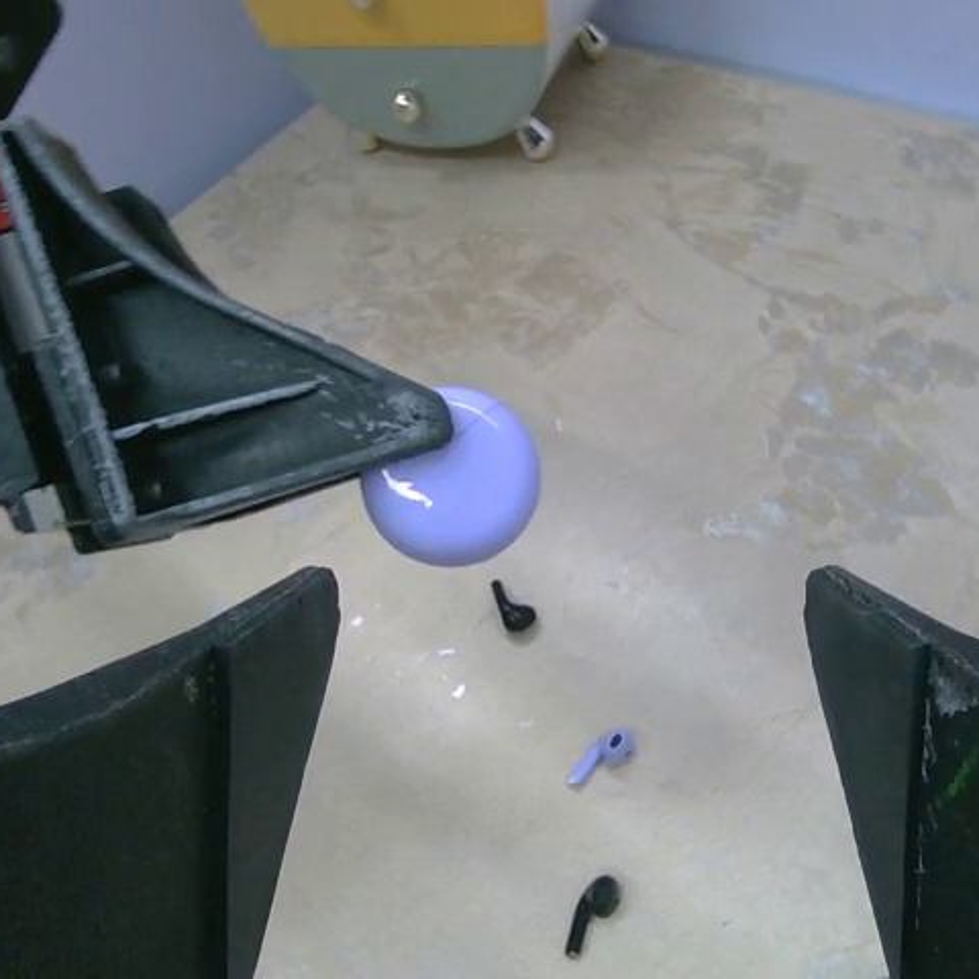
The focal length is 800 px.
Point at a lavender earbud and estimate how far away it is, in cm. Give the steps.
Location: (614, 749)
Edges: (571, 771), (632, 739)
Apparent size = √((632 - 571)² + (771 - 739)²) = 69 px
Real size ≈ 3.1 cm
Distance from the camera = focal length · real size / apparent size = 800 · 3.1 / 69 = 35.9 cm
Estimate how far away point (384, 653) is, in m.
0.397
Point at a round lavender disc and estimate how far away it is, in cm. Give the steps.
Location: (451, 504)
Edges: (399, 552), (517, 419)
Apparent size = √((517 - 399)² + (552 - 419)²) = 178 px
Real size ≈ 4.8 cm
Distance from the camera = focal length · real size / apparent size = 800 · 4.8 / 178 = 21.6 cm
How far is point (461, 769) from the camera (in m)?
0.358
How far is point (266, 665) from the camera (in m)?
0.116
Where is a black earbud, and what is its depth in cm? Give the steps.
Location: (600, 898)
Edges: (567, 942), (616, 882)
Apparent size = √((616 - 567)² + (942 - 882)²) = 77 px
Real size ≈ 2.9 cm
Distance from the camera = focal length · real size / apparent size = 800 · 2.9 / 77 = 30.1 cm
